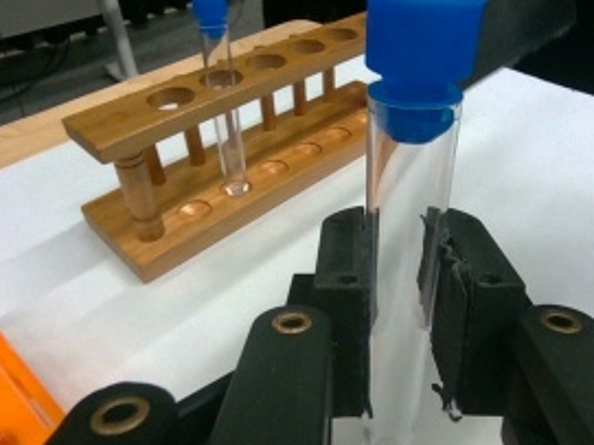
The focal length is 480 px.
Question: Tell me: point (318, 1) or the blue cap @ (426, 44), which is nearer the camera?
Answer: blue cap @ (426, 44)

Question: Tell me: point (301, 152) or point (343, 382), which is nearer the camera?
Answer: point (343, 382)

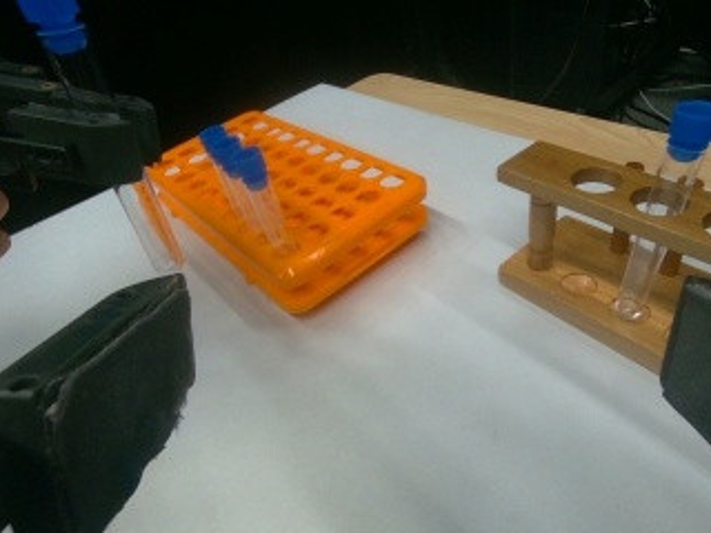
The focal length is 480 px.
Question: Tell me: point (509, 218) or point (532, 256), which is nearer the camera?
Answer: point (532, 256)

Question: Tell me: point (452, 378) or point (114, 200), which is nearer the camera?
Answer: point (452, 378)

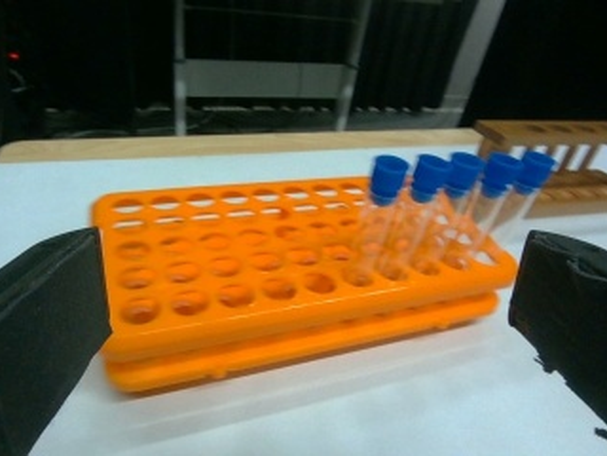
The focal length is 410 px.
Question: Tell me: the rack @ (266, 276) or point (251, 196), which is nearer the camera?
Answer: rack @ (266, 276)

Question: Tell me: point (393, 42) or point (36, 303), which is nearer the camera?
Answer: point (36, 303)

